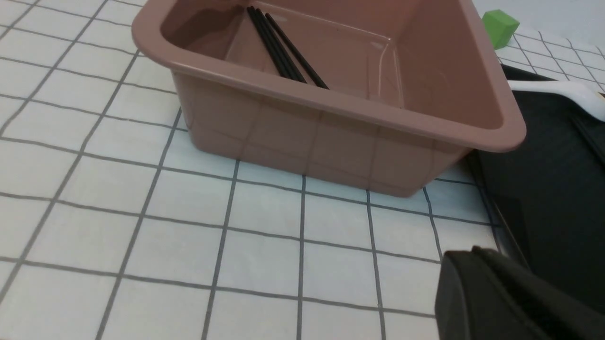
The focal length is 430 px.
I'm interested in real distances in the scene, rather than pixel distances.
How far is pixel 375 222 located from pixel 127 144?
171mm

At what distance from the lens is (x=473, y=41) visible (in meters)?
0.32

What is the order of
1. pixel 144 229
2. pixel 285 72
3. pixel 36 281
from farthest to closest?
pixel 285 72 → pixel 144 229 → pixel 36 281

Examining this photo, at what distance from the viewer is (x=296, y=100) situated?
0.22 metres

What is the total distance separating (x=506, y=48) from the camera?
0.56 m

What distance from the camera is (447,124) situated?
0.761ft

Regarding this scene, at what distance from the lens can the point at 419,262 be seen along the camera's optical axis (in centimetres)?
27.4

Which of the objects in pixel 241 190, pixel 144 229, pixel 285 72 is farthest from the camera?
pixel 285 72

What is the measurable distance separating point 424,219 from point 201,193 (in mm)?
154

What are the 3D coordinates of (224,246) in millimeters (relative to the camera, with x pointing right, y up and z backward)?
(-45, -44, -246)

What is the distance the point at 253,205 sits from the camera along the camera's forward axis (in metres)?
0.27

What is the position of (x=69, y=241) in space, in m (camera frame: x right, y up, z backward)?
(-0.122, -0.037, -0.225)

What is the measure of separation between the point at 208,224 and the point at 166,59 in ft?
0.32

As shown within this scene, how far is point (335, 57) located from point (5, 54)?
274 mm

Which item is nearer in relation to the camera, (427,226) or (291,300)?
(291,300)

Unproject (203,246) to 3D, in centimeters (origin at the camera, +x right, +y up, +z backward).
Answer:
(-5.6, -4.4, -24.3)

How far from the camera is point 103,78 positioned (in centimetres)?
32.0

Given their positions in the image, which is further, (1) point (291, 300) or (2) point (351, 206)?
(2) point (351, 206)

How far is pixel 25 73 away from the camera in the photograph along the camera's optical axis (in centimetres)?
30.3

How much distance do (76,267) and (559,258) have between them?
0.31 m

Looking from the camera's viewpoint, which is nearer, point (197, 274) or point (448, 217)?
point (197, 274)

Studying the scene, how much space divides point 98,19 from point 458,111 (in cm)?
30.6

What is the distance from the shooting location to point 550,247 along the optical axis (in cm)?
30.9
